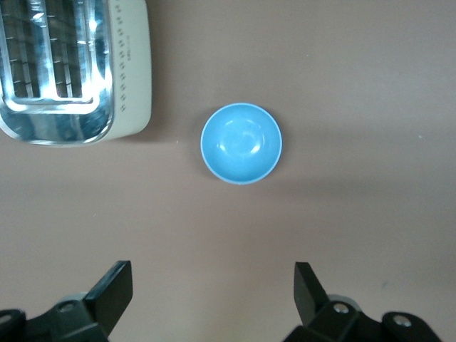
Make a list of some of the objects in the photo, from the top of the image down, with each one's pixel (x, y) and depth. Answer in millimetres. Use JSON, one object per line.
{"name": "white toaster", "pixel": [73, 73], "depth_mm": 352}
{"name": "blue bowl", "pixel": [241, 143], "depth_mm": 497}

